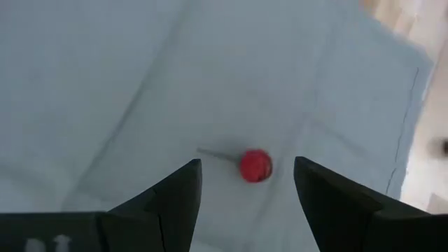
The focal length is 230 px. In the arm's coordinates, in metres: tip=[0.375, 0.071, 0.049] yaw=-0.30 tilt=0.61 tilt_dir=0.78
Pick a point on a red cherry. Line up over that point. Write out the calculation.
Red cherry: at (254, 166)
Where the gripper would land: (218, 168)
Gap right in the image: about 0.024 m
Gap up in the image: about 0.001 m
Image right, in the arm's axes = (cos(yaw), sin(yaw)) = (cos(-0.30), sin(-0.30)) = (0.955, -0.296)
Image up, in the arm's axes = (-sin(yaw), cos(yaw)) = (0.296, 0.955)
Move = gap right * image right + gap up * image up = 0.024 * (0.955, -0.296) + 0.001 * (0.296, 0.955) = (0.023, -0.006) m
Goal = tip + move = (0.375, 0.071) + (0.023, -0.006) = (0.398, 0.065) m
Length of the move = sqrt(0.023^2 + (-0.006)^2) = 0.024 m
Lined up already (within 0.02 m)? 0.024 >= 0.02, so no
